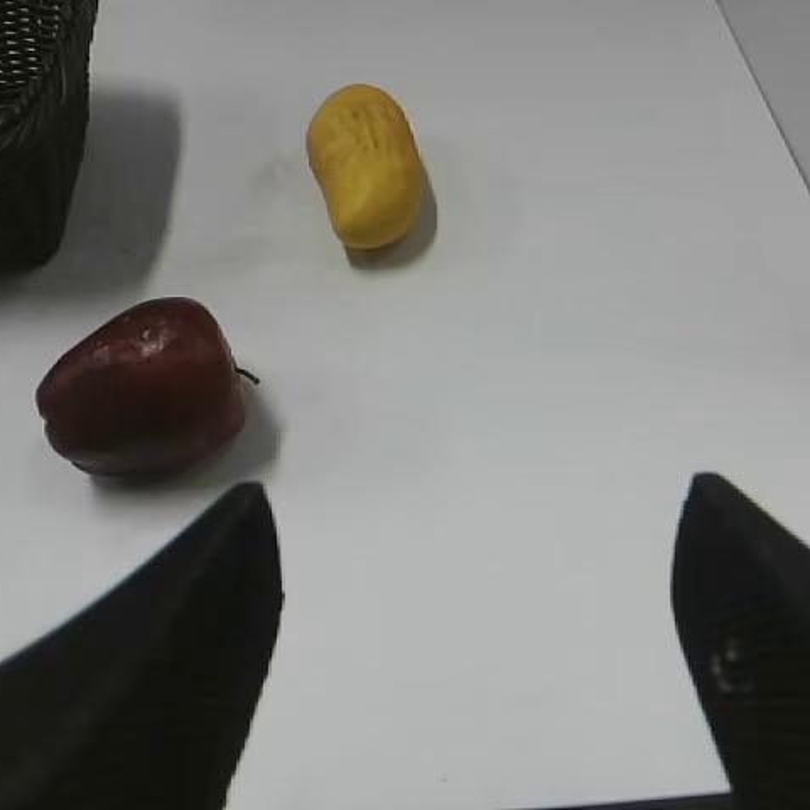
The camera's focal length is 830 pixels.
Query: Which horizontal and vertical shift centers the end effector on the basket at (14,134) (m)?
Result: left: 0.201; up: 0.017
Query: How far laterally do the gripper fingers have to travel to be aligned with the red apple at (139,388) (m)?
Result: left: 0.135
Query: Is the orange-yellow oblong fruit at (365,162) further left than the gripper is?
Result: yes
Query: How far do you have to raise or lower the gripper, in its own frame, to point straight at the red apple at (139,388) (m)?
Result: down: 0.070
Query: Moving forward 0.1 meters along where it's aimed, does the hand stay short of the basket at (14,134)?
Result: yes
